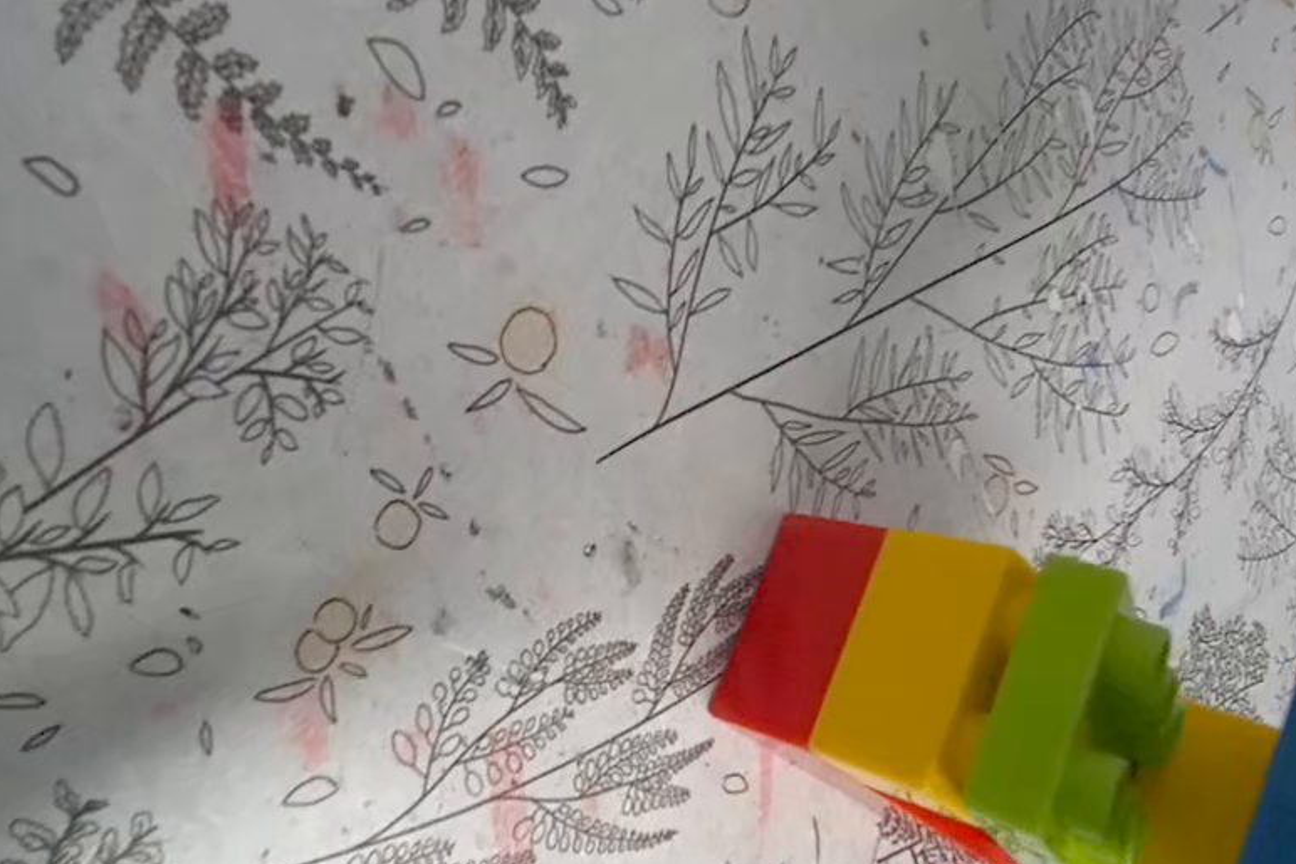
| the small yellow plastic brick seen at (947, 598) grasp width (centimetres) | 2 |
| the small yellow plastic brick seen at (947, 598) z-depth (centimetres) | 15 |
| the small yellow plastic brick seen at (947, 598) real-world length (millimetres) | 32 |
